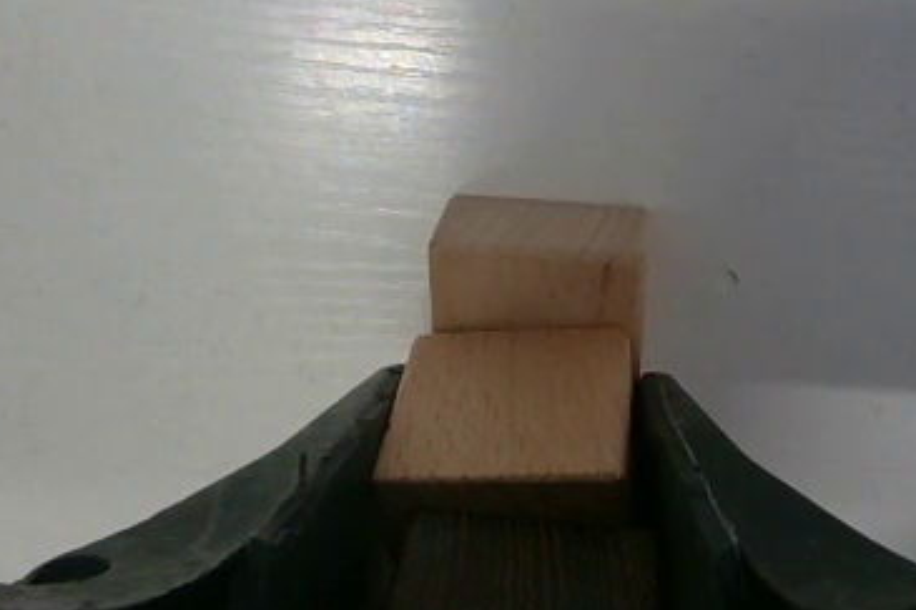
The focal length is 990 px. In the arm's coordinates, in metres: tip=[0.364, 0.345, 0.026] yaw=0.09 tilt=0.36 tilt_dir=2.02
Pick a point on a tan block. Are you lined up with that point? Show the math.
Tan block: at (508, 412)
Spot straight below the gripper: (524, 395)
Error right in the image ~ 0.002 m
Error up in the image ~ 0.012 m
Image right, in the arm's axes = (cos(yaw), sin(yaw)) = (cos(0.09), sin(0.09)) = (0.996, 0.090)
Image up, in the arm's axes = (-sin(yaw), cos(yaw)) = (-0.090, 0.996)
Move = error right * image right + error up * image up = 0.002 * (0.996, 0.090) + 0.012 * (-0.090, 0.996) = (0.001, 0.012) m
Goal = tip + move = (0.364, 0.345) + (0.001, 0.012) = (0.365, 0.357) m
Length of the move = sqrt(0.001**2 + 0.012**2) = 0.012 m
Lined up (within 0.02 m)? 0.012 < 0.02, so yes
